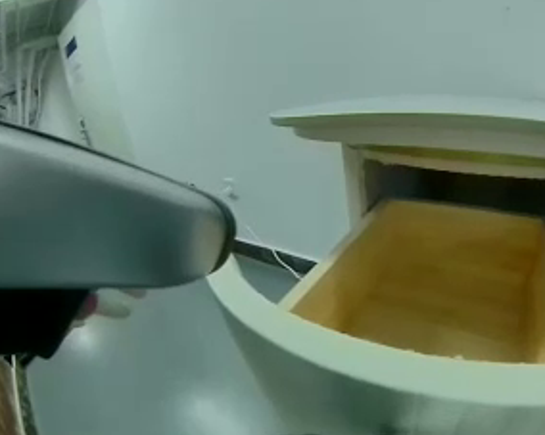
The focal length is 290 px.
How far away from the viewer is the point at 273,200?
4.578ft

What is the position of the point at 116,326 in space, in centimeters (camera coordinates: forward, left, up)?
(146.1, 86.6, -53.2)

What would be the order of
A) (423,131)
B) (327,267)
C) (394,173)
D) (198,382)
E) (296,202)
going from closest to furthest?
(423,131) → (327,267) → (394,173) → (198,382) → (296,202)

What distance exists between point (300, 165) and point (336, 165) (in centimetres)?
17.9

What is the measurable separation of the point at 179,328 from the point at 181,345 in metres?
0.130

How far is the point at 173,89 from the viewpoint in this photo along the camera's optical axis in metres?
1.649

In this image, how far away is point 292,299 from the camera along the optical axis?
0.229m

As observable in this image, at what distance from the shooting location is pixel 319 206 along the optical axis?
119.8 centimetres

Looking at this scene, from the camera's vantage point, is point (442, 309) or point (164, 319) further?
point (164, 319)

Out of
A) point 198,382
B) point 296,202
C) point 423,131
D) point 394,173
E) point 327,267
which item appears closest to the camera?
point 423,131

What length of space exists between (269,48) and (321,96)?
0.290 meters

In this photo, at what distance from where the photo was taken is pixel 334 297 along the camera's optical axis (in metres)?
0.276

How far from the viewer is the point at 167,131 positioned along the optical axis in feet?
6.173

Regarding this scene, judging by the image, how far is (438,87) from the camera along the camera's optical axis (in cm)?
68.6

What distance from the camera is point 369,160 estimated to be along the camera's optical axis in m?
0.357

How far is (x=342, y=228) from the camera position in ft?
3.759

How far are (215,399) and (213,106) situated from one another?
126.8 cm

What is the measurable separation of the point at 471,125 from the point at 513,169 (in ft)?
0.357

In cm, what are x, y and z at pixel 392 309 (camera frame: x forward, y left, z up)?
(31.8, -14.5, -10.9)

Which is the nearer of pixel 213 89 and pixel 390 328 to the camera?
pixel 390 328

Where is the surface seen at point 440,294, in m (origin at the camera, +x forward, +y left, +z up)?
(0.317, -0.213, -0.091)

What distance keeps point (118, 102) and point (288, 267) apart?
194.5cm

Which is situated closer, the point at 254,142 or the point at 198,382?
the point at 198,382
